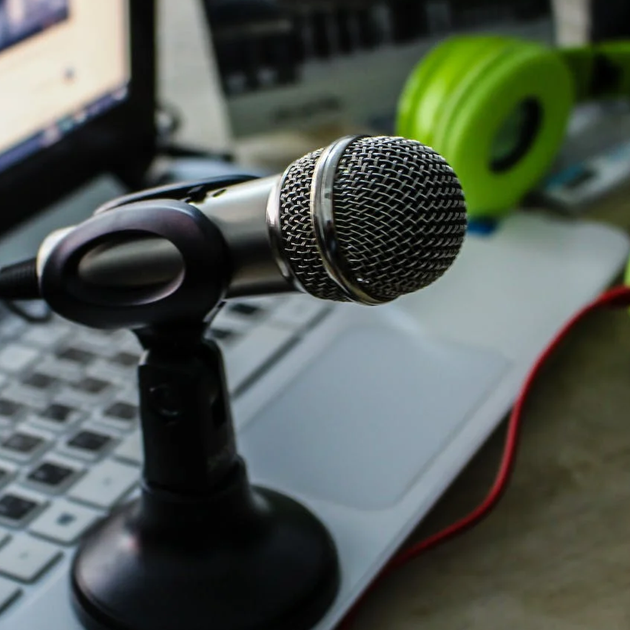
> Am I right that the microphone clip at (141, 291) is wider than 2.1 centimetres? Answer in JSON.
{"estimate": true}
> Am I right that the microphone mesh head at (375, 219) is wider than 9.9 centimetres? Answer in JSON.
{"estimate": false}
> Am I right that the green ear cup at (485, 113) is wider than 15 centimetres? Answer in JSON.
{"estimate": false}
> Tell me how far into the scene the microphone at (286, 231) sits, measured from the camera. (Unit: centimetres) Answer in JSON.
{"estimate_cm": 48.5}
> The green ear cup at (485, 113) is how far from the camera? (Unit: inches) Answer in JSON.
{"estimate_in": 29.7}
